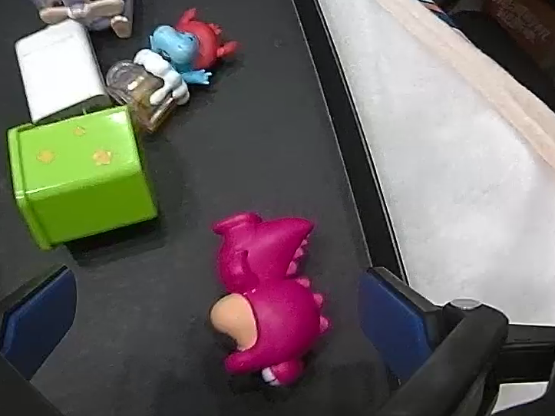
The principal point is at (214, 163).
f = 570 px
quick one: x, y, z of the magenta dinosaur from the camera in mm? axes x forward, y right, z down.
[201, 19, 59]
